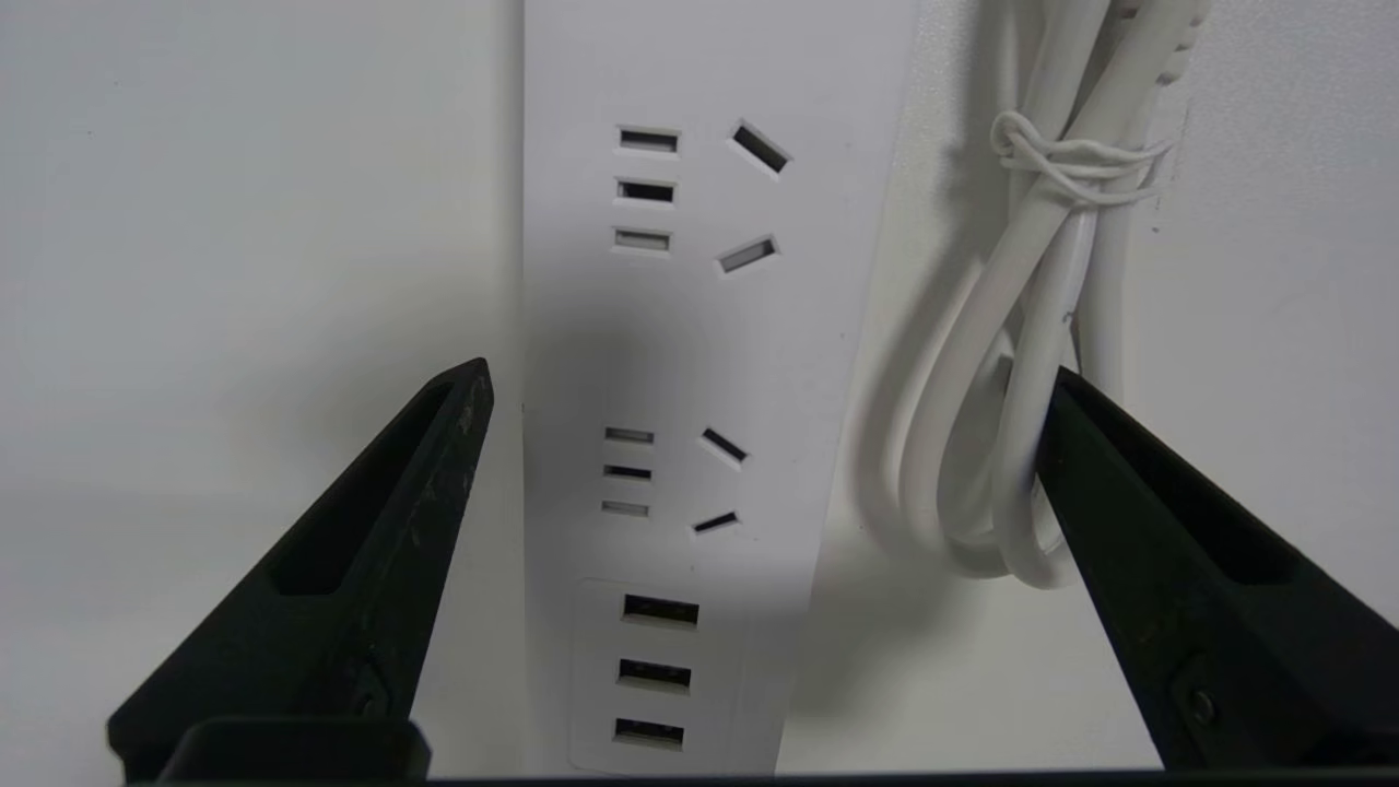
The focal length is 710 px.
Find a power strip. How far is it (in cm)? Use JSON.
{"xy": [712, 107], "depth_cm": 8.8}
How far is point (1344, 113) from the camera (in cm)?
10.5
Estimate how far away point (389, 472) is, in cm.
9.2
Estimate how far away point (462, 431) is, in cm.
10.8
